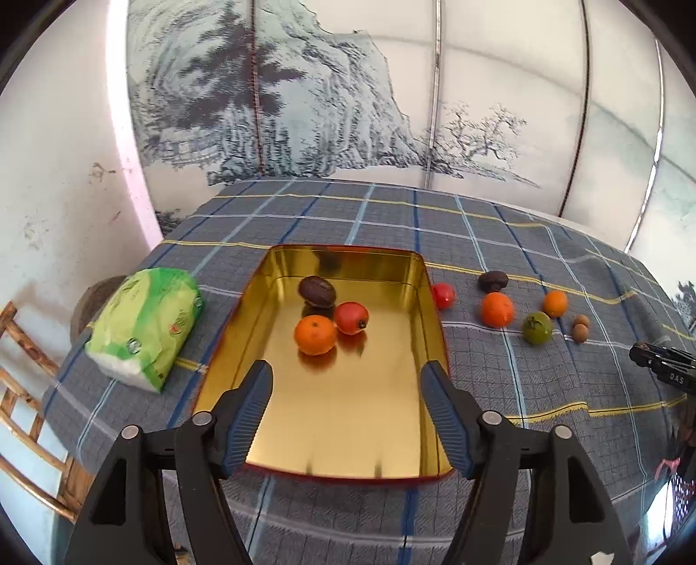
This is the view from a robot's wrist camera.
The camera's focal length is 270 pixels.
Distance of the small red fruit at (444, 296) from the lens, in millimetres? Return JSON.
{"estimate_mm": 278}
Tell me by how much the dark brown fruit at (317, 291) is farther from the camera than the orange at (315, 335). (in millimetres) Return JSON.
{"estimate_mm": 41}
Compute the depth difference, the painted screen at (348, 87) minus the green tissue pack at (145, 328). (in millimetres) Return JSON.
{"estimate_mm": 350}
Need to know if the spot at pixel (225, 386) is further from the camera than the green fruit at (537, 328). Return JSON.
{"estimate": false}
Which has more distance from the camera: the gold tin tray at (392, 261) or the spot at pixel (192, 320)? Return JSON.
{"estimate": "gold tin tray at (392, 261)"}
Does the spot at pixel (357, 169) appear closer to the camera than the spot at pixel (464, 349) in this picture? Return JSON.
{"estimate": false}
